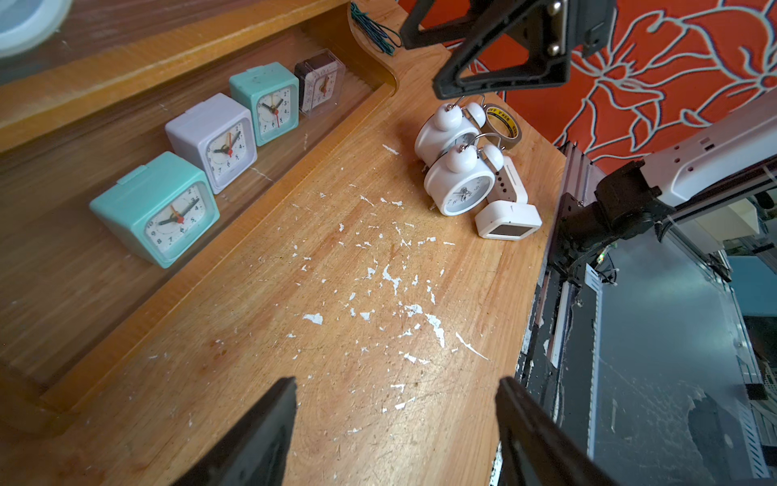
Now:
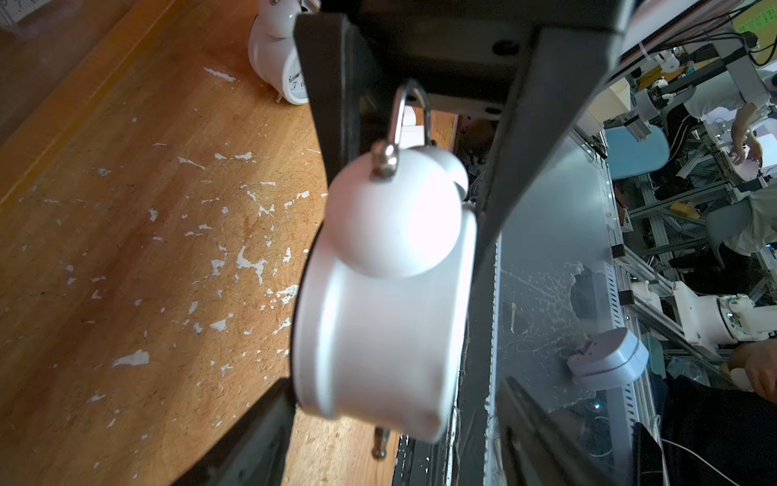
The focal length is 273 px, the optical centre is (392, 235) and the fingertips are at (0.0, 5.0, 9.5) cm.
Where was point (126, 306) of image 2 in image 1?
[317, 281]
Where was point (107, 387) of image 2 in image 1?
[297, 331]
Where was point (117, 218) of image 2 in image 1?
[323, 224]
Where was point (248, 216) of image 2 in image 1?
[393, 244]
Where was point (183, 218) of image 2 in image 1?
[356, 234]
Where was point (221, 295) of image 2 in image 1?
[370, 294]
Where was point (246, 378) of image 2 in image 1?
[376, 364]
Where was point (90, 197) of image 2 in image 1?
[313, 208]
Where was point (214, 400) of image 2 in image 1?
[353, 371]
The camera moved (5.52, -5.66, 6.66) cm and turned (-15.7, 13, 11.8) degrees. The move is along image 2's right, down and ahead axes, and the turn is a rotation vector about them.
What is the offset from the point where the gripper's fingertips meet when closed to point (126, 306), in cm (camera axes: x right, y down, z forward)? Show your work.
Same point in image 1: (317, 281)
Lens distortion: small
Without the rotation = (317, 281) rotated by (15.7, -13, -11.8) degrees = (251, 229)
Parallax in x = 251 − 126 = 125 px
Pixels from centre = 251 − 392 = -141 px
Depth = (focal length × move right − pixels from centre × move ahead) / parallax = (273 × 5.52 − (-141) × 6.66) / 125 = (1506.96 − (-939.06)) / 125 = 2446.02 / 125 = 19.6 cm
Right of the camera ≈ -19.2 cm
Down from the camera ≈ 4.8 cm
From the fingertips = (right, down, depth) − fingertips = (-19.2, 4.8, 19.6) − (0.0, 5.0, 9.5) = (-19.2, -0.2, 10.1) cm
Between the fingers? no
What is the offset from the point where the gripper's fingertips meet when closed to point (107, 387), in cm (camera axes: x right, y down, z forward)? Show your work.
Same point in image 1: (297, 331)
Lens distortion: small
Without the rotation = (297, 331) rotated by (15.7, -13, -11.8) degrees = (246, 282)
Parallax in x = 246 − 107 = 139 px
Pixels from centre = 246 − 392 = -146 px
Depth = (focal length × move right − pixels from centre × move ahead) / parallax = (273 × 5.52 − (-146) × 6.66) / 139 = (1506.96 − (-972.36)) / 139 = 2479.32 / 139 = 17.8 cm
Right of the camera ≈ -18.7 cm
Down from the camera ≈ 9.4 cm
From the fingertips = (right, down, depth) − fingertips = (-18.7, 9.4, 17.8) − (0.0, 5.0, 9.5) = (-18.7, 4.4, 8.3) cm
Between the fingers? no
